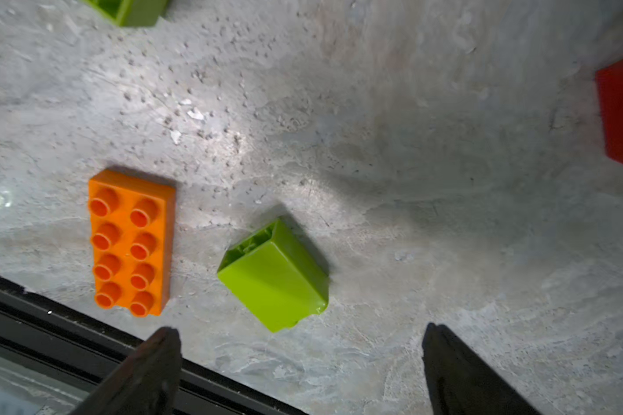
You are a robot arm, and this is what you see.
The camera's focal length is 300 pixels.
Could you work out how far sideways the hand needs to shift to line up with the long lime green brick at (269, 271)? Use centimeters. It's 1.2 cm to the left.
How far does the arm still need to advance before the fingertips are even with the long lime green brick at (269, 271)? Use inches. 1.1 in along the approach axis.
